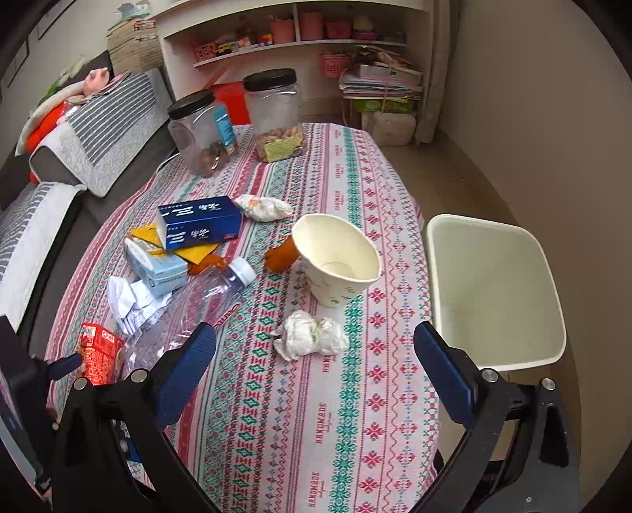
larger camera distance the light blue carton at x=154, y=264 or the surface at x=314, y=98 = surface at x=314, y=98
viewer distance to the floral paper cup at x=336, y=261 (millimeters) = 211
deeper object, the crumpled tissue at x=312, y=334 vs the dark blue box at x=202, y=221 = dark blue box
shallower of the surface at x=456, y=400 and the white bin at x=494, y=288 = surface at x=456, y=400
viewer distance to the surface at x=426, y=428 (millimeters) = 167
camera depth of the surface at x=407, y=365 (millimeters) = 208
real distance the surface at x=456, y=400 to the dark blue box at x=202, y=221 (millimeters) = 291
